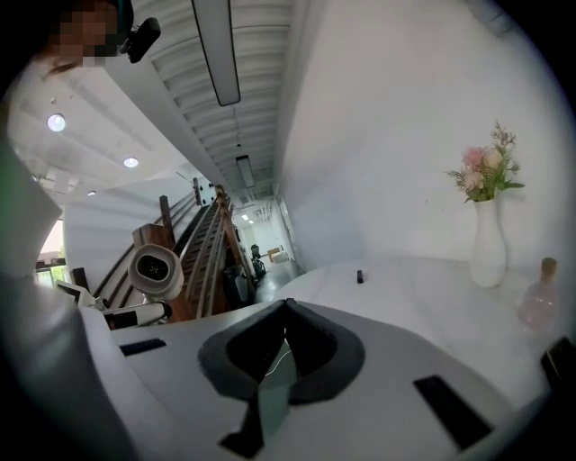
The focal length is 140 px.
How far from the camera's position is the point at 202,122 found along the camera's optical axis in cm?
119.9

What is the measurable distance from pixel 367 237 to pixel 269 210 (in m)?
3.75

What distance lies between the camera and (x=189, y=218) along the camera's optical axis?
3.33 m

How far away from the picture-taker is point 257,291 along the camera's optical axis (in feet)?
8.96

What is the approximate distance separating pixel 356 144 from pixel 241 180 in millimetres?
2981

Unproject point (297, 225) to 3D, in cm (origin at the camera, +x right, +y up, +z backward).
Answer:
(17.9, 14.0, -236.6)

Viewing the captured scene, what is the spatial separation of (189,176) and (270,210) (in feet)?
10.71

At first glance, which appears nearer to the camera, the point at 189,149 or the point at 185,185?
the point at 189,149

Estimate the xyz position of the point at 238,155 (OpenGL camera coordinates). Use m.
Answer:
(-0.842, 1.368, -2.111)

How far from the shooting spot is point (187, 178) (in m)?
3.85

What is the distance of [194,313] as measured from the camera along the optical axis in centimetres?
77.9

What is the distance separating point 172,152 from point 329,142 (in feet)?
14.37

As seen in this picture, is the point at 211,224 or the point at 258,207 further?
the point at 258,207

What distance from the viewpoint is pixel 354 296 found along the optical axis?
387mm

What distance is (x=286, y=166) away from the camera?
1882 mm

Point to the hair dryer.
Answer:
[155,269]

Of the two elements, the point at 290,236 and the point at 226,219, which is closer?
the point at 226,219

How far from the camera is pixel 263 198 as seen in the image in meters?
3.94
